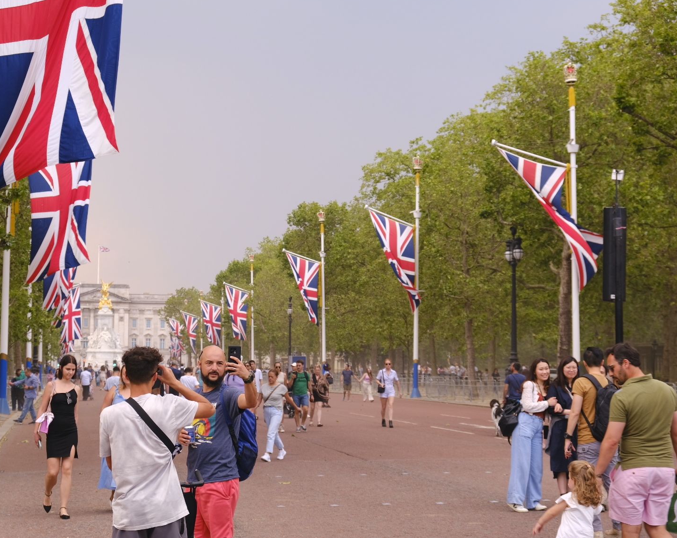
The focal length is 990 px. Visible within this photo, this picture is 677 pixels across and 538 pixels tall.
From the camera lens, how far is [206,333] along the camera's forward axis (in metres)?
79.2

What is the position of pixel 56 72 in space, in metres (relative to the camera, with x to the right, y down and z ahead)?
(-3.51, -2.45, 12.39)

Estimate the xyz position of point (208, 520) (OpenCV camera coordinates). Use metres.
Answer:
(-0.89, 1.73, 6.82)

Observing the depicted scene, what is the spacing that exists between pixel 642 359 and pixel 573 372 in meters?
45.1

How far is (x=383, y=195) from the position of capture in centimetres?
6764

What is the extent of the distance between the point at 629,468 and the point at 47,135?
831cm

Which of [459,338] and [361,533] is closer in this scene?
[361,533]

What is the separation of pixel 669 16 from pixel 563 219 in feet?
23.8

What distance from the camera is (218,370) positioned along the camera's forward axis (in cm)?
693

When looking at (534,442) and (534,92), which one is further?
(534,92)

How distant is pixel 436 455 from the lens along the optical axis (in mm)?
17522

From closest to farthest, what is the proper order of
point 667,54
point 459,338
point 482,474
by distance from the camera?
point 482,474 < point 667,54 < point 459,338

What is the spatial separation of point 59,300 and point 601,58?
2376 centimetres

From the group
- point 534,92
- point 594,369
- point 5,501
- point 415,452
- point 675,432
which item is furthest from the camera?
point 534,92

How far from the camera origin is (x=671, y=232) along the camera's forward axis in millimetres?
37998

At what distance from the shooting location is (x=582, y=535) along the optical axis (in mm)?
6975

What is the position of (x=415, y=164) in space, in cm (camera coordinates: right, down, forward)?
(373, -505, 4811)

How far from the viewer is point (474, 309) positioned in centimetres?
5052

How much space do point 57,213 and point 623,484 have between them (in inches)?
678

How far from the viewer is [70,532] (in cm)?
996

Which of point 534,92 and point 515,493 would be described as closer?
point 515,493

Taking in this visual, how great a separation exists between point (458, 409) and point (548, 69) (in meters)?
13.4

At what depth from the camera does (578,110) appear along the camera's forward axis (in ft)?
127
